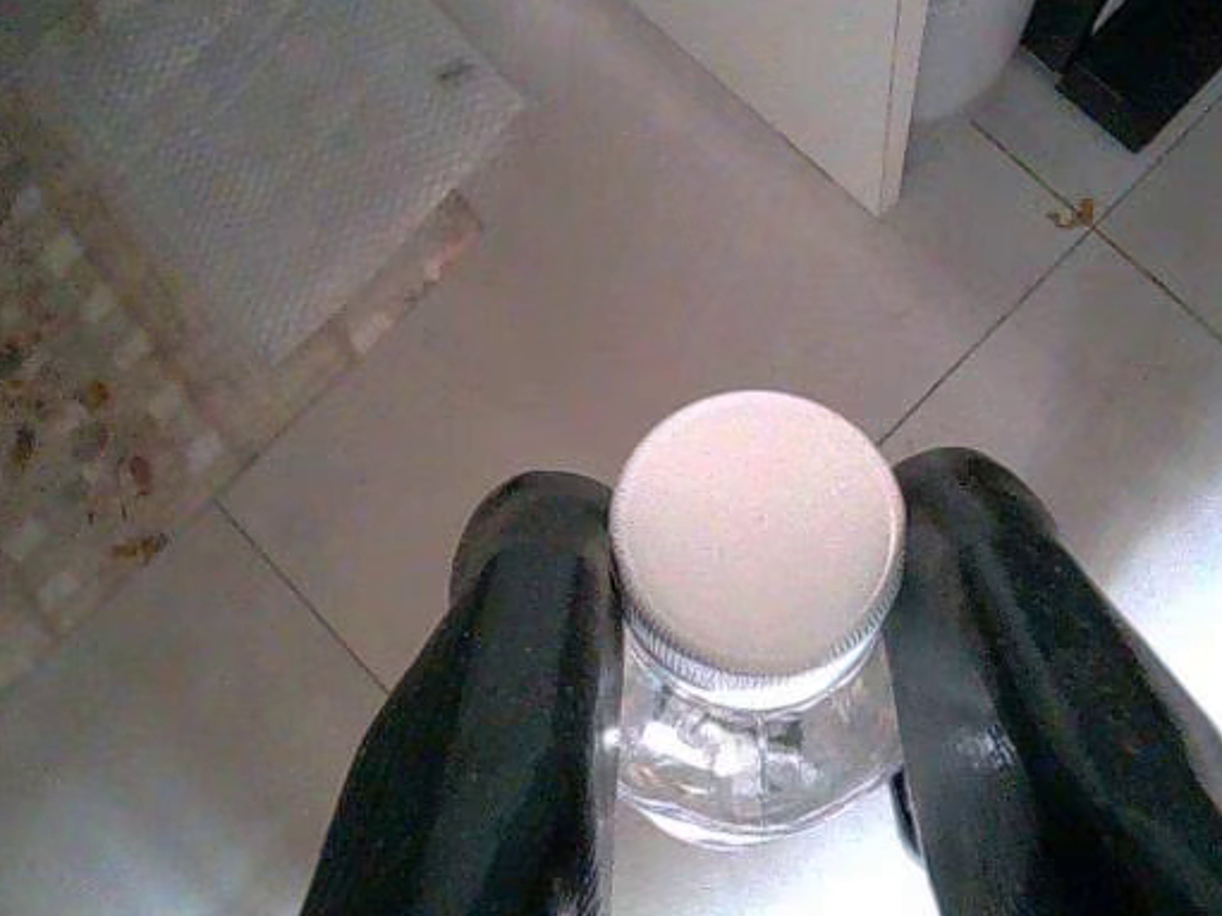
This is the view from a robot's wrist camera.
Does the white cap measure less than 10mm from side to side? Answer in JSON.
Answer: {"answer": false}
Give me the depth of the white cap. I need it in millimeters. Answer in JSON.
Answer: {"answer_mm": 87}
